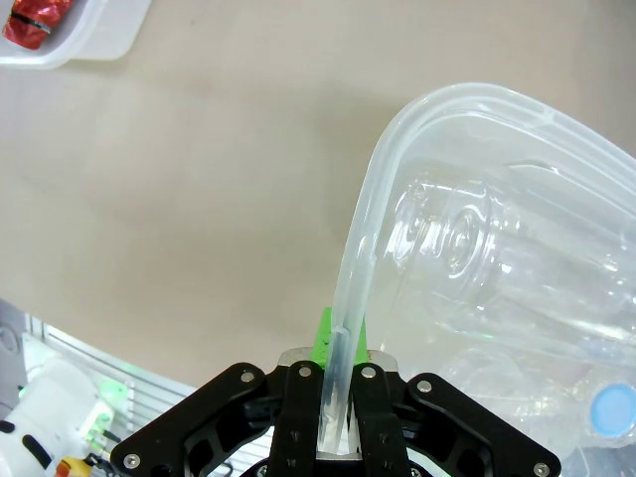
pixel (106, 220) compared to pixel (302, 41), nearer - Pixel (302, 41)
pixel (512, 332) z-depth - 26.8 centimeters
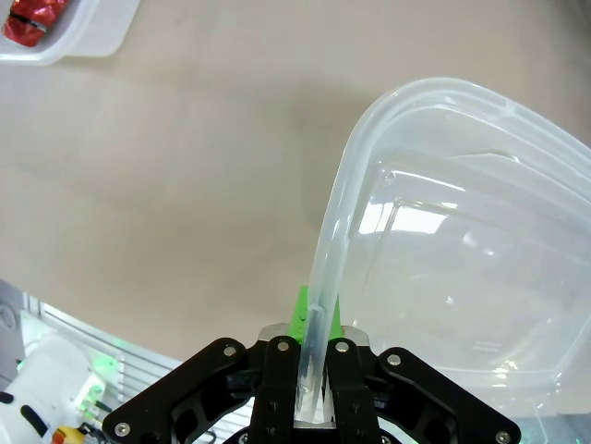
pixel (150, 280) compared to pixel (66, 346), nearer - Pixel (150, 280)
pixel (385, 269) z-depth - 26.6 centimeters
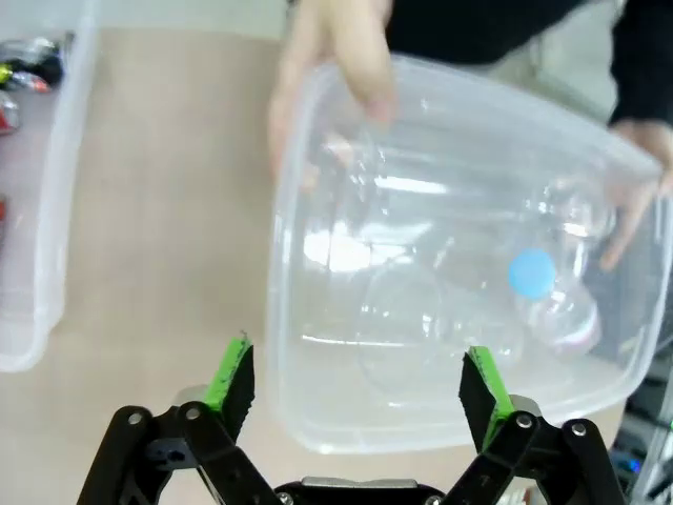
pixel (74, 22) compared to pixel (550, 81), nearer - Pixel (74, 22)
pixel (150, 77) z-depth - 32.4 centimeters
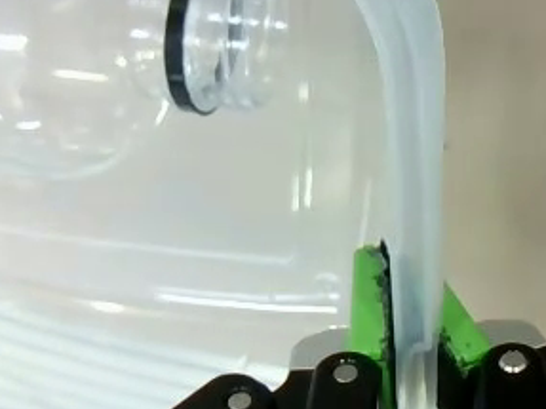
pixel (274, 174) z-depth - 27.9 centimeters
